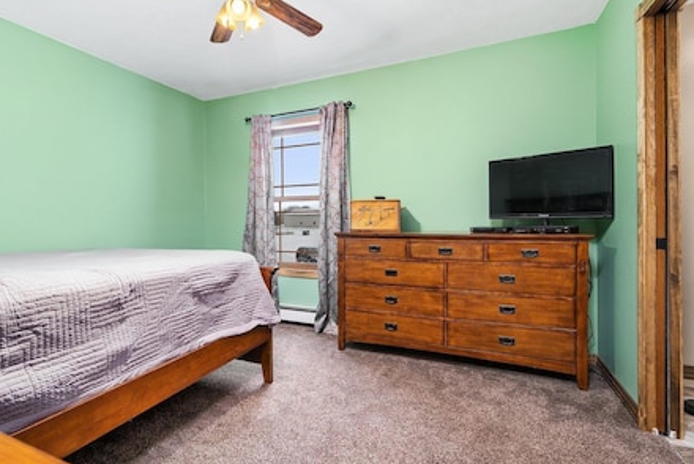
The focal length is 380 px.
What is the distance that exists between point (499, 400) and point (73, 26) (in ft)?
12.5

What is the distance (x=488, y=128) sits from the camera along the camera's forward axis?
10.8ft

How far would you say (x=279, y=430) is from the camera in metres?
1.91

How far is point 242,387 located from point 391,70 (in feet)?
9.68

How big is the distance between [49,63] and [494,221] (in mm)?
3771

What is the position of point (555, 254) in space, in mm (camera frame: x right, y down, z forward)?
(1294, 137, 2566)

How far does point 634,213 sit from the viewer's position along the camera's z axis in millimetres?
2212

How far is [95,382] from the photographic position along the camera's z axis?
1.33 m

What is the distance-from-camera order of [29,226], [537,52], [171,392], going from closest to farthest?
[171,392] → [29,226] → [537,52]

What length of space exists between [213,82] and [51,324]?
3.18m

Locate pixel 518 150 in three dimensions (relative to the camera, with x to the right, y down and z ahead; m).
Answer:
(1.36, -0.67, 3.23)

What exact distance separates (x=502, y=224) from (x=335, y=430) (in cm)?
218

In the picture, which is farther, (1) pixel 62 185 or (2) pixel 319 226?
(2) pixel 319 226

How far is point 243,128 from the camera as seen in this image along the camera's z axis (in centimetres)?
414

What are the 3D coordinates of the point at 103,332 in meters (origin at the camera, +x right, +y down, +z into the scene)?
(-0.94, 0.38, 1.38)

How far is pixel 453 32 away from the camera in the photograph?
9.82 feet

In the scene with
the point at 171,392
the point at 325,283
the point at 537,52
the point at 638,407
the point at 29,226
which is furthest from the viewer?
the point at 325,283

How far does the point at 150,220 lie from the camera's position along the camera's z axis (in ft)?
11.9

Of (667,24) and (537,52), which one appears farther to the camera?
(537,52)

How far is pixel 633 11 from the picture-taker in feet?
7.26

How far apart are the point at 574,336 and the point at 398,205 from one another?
147 centimetres

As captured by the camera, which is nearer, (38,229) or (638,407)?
(638,407)

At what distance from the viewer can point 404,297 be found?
294 centimetres
